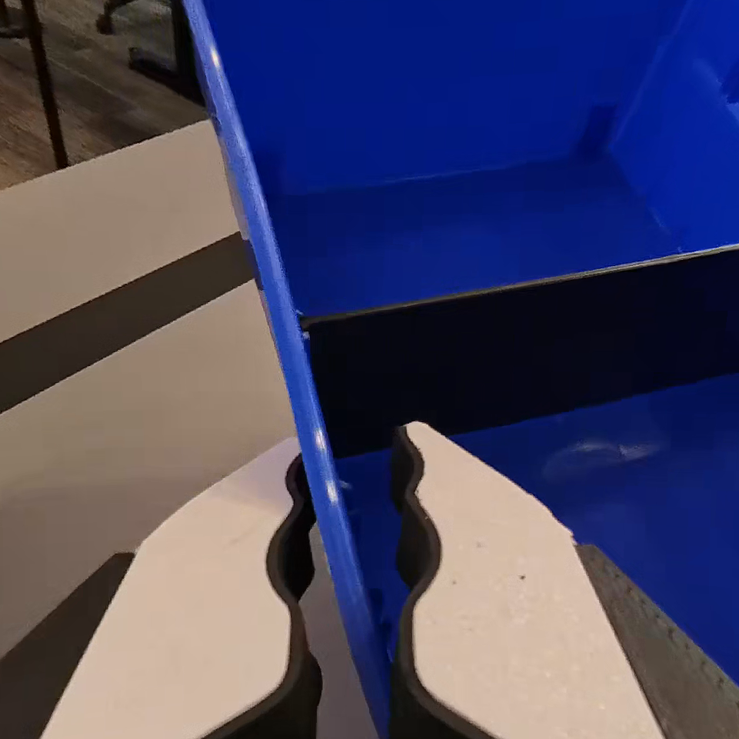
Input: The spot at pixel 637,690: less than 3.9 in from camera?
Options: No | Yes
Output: Yes
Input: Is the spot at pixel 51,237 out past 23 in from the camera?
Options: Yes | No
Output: No
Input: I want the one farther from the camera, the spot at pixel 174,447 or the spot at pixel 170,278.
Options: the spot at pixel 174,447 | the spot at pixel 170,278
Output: the spot at pixel 170,278
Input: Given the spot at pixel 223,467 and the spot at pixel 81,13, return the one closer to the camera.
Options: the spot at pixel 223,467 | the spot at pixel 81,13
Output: the spot at pixel 223,467
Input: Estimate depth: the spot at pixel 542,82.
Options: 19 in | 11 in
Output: 11 in
